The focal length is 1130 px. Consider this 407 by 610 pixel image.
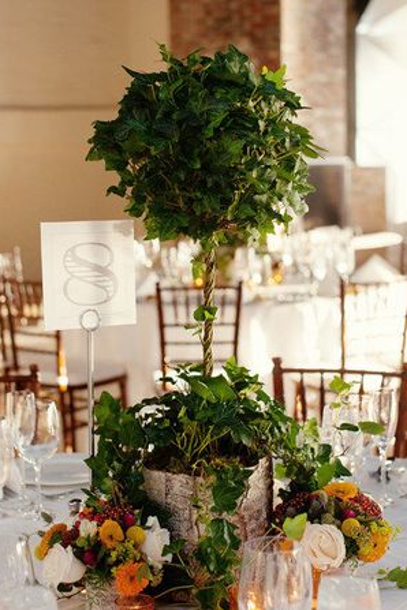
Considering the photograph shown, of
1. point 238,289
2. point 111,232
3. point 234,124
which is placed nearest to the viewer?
point 234,124

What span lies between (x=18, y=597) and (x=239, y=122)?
0.89 m

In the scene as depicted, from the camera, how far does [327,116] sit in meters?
11.2

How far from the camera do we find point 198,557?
6.25 feet

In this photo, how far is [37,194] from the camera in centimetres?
1420

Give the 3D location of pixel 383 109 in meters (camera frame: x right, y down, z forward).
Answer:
(1.99, -2.16, 12.38)

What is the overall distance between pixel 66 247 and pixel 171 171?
431 mm

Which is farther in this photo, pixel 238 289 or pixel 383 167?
pixel 383 167

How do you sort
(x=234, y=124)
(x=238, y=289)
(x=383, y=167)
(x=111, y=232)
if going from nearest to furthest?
(x=234, y=124) → (x=111, y=232) → (x=238, y=289) → (x=383, y=167)

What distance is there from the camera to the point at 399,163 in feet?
41.4

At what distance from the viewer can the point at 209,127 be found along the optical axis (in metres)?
1.86

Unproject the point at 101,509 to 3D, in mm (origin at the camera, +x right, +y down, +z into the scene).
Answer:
(-173, 348, 1940)

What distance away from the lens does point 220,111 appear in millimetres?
1867

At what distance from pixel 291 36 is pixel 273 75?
29.2 ft

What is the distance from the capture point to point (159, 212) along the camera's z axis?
200 centimetres

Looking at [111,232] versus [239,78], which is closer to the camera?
[239,78]

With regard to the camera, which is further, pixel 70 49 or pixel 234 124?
pixel 70 49

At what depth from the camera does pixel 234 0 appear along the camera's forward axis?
10644 millimetres

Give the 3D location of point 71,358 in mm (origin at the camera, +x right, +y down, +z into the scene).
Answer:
(-707, 284, 6056)

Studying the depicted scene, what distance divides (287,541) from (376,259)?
4.78 meters

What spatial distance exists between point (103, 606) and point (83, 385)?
383 centimetres

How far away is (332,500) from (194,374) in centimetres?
37

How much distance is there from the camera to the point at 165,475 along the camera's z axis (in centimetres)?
197
